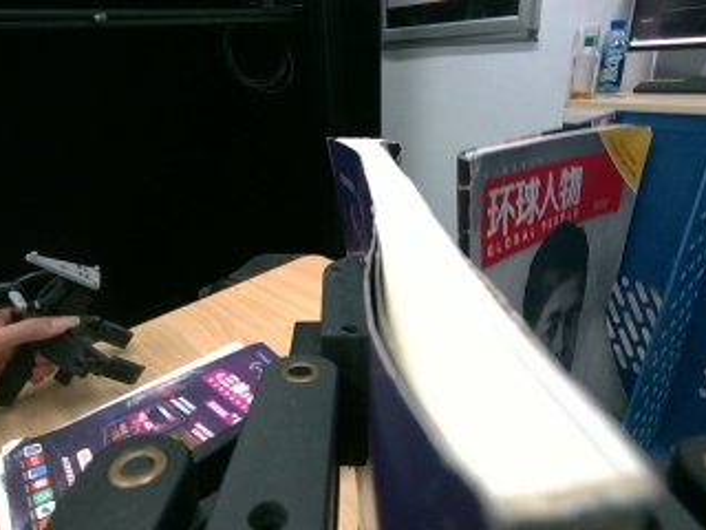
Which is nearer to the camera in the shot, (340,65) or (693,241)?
(693,241)

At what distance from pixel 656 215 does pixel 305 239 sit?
65.11 inches

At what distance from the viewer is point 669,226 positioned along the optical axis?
0.367 meters

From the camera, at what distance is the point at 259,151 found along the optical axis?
5.810 feet

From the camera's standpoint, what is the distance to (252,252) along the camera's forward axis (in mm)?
1937

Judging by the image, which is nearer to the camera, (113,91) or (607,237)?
(607,237)

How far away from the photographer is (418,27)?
5.492 ft

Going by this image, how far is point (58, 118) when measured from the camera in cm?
127.0

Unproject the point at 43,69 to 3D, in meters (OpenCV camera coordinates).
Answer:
(-0.796, -0.502, 1.208)

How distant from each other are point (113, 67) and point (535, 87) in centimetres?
123.8

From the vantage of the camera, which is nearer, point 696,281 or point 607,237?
point 696,281

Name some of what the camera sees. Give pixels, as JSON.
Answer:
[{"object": "red title band", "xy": [541, 221]}]

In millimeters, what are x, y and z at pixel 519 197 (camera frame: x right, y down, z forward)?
(97, -39, 282)

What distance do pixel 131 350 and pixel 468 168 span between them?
20.32 inches

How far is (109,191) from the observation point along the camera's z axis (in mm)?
1436

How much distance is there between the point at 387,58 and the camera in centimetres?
181.2

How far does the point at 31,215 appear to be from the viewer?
1.301 meters

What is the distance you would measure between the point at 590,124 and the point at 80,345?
1.615 feet
